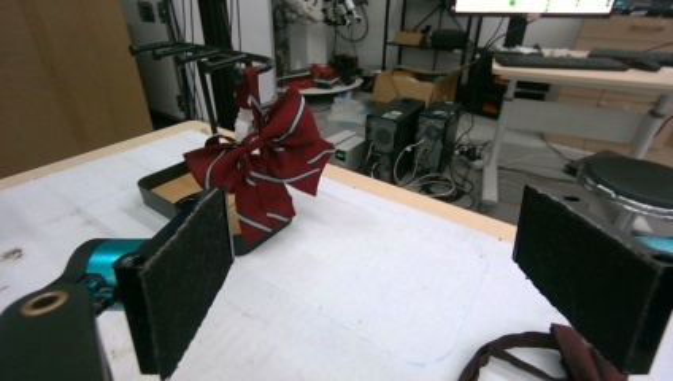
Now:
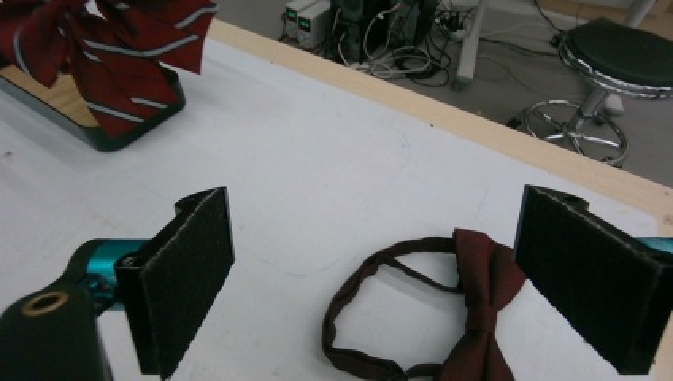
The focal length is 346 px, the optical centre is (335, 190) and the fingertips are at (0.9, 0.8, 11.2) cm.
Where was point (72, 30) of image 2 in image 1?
[244, 165]
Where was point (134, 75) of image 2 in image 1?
[273, 196]
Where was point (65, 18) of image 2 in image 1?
[243, 157]
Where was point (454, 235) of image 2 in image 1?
[552, 330]
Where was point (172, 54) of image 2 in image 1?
[300, 181]
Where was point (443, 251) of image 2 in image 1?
[542, 347]
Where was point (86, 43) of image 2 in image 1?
[251, 173]
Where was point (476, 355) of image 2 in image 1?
out of view
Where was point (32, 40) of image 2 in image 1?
[219, 171]
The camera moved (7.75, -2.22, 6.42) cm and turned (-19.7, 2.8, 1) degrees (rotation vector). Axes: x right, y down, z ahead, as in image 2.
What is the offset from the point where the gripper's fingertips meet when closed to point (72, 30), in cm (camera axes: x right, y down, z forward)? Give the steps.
Same point in image 1: (244, 165)
Lens distortion: small
With the camera's turn undone = (244, 165) rotated by (19.7, -2.8, -1) degrees = (215, 38)
Shift in x = 215 - 72 = 143 px
Pixels from centre = 215 - 335 = -120 px
Depth = (focal length * move right - pixels from centre * move ahead) / shift = (346 * 7.75 - (-120) * 6.42) / 143 = (2681.5 - (-770.4)) / 143 = 3451.9 / 143 = 24.1 cm
Right of the camera ≈ -18.6 cm
Down from the camera ≈ -11.3 cm
From the fingertips = (right, down, depth) - fingertips = (-18.6, -11.3, 24.1) - (0.9, 0.8, 11.2) = (-19.5, -12.1, 12.9) cm
Would closing now pinch that exact spot? no
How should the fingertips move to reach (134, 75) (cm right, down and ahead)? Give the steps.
Same point in image 1: (273, 196)
Lens distortion: small
With the camera's turn undone = (273, 196) rotated by (19.7, -2.8, -1) degrees = (250, 74)
Shift in x = 250 - 134 = 116 px
Pixels from centre = 250 - 335 = -85 px
Depth = (focal length * move right - pixels from centre * move ahead) / shift = (346 * 7.75 - (-85) * 6.42) / 116 = (2681.5 - (-545.7)) / 116 = 3227.2 / 116 = 27.8 cm
Right of the camera ≈ -16.4 cm
Down from the camera ≈ -9.4 cm
From the fingertips = (right, down, depth) - fingertips = (-16.4, -9.4, 27.8) - (0.9, 0.8, 11.2) = (-17.3, -10.2, 16.6) cm
Would closing now pinch that exact spot? no
